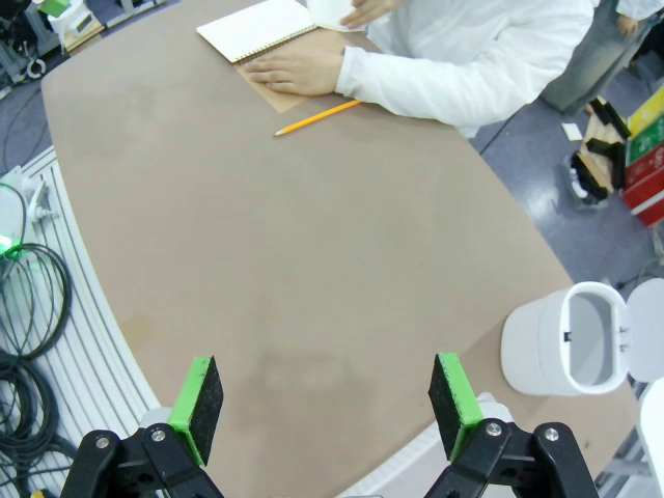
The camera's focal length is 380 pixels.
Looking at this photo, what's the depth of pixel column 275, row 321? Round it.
The distance from the camera to pixel column 275, row 321 is 46 cm.
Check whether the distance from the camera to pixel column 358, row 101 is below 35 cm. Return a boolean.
False
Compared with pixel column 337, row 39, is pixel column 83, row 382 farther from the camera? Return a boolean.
False
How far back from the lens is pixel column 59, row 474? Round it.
Pixel column 59, row 474 lies at roughly 46 cm from the camera.
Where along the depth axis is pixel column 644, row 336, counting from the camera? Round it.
In this image, the depth of pixel column 644, row 336 is roughly 33 cm.
